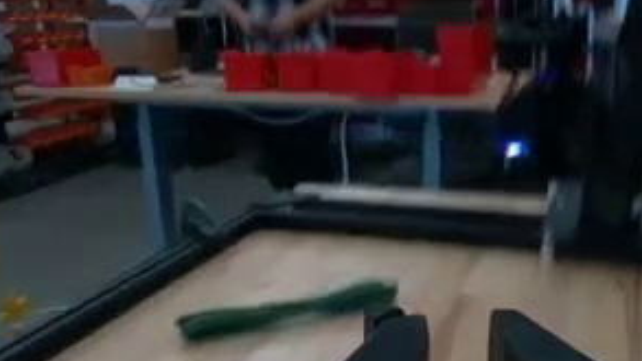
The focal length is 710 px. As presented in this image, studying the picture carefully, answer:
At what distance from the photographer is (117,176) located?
13.912 ft

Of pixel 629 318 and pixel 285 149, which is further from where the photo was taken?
pixel 285 149

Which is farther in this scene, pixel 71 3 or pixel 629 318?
pixel 71 3

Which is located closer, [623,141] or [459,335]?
[459,335]

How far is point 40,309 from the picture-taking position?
2.478 m

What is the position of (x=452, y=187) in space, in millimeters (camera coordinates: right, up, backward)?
(504, -26, -2666)

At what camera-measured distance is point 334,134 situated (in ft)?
7.876

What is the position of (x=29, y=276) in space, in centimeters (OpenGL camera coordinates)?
(-108.3, -36.8, -278.4)

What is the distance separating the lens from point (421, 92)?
208.2 cm

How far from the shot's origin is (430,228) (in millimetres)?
705

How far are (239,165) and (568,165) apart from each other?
3.379m

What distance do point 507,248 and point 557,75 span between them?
240.0 centimetres

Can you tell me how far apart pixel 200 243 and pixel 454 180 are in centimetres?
208.5

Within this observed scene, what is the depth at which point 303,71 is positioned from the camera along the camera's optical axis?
7.282ft

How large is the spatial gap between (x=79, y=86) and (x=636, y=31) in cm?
236.7

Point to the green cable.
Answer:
[285,311]

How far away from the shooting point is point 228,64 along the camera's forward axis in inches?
90.46

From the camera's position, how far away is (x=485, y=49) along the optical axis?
6.927ft
